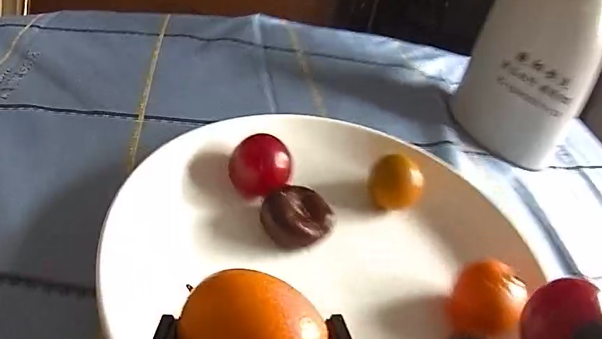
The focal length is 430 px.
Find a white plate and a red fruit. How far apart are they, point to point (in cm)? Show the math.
White plate: at (176, 225), depth ≈ 23.2 cm
Red fruit: at (258, 162), depth ≈ 24.8 cm
Difference across the image ≈ 5.7 cm
Depth difference = 24.8 − 23.2 = 1.6 cm
Distance = √(difference across the image² + depth difference²) = √(5.7² + 1.6²) = 5.9 cm
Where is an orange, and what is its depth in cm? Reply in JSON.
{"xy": [250, 337], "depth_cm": 9.9}
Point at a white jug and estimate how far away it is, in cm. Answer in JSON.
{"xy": [544, 40], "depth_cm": 31.7}
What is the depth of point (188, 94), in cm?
35.9
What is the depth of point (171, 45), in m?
0.422
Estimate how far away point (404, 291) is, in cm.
23.6
